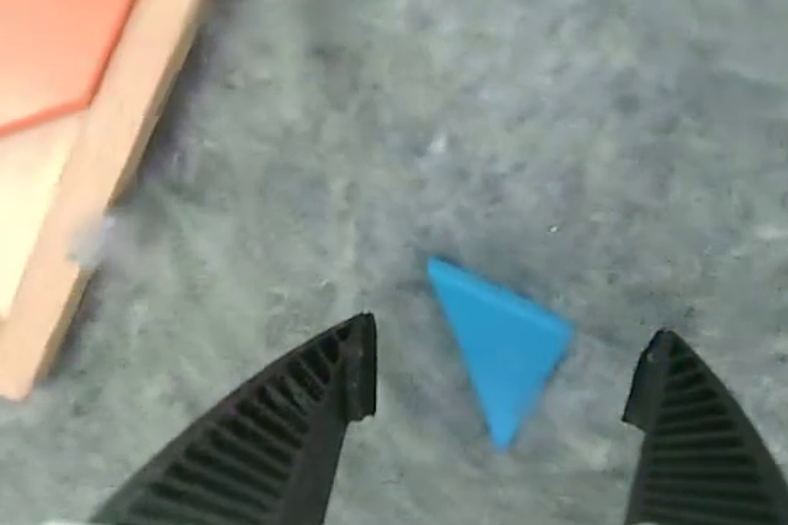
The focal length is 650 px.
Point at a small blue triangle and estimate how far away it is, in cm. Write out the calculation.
Pixel: (502, 345)
Opposite edges: (464, 355), (560, 318)
Apparent span = sqrt((560 - 464)^2 + (355 - 318)^2) = 103 px
True span: about 2.2 cm
Depth = focal length * true span / apparent span = 650 * 2.2 / 103 = 13.9 cm
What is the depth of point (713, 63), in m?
0.141
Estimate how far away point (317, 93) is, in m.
0.133
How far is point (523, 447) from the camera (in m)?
0.156
